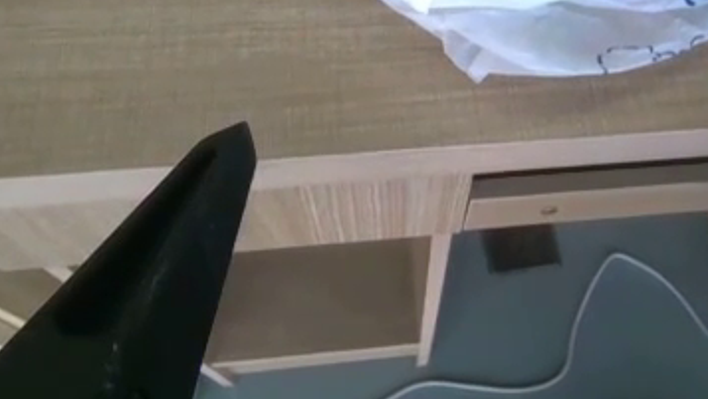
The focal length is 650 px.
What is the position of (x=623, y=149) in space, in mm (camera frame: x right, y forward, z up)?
(132, 297, 23)

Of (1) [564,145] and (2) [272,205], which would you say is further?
(2) [272,205]

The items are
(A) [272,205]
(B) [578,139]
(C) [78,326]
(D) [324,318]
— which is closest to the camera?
(C) [78,326]

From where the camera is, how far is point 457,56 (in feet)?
0.991

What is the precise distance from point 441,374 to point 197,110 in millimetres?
709

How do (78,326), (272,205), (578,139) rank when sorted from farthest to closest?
(272,205) > (578,139) > (78,326)

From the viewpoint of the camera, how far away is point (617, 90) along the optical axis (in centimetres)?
29.8

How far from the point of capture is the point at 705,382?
89.2 centimetres

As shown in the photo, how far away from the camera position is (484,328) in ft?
3.088

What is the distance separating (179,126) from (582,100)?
187 mm

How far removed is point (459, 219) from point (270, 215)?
0.117 m

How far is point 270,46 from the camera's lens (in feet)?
1.036

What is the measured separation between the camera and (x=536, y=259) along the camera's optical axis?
0.981 metres

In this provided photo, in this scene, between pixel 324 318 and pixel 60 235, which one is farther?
pixel 324 318

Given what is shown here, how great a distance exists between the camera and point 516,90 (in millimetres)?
300

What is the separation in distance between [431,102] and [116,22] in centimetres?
15.9

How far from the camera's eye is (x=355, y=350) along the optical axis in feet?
2.653

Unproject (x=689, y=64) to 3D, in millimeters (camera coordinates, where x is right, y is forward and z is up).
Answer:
(170, 302, 68)

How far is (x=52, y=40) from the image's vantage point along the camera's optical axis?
1.058 feet

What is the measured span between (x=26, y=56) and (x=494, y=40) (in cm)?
21.8

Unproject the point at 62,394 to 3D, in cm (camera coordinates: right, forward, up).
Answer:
(-3.2, 7.8, -2.2)

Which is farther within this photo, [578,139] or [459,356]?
[459,356]

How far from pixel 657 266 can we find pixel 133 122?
0.895m
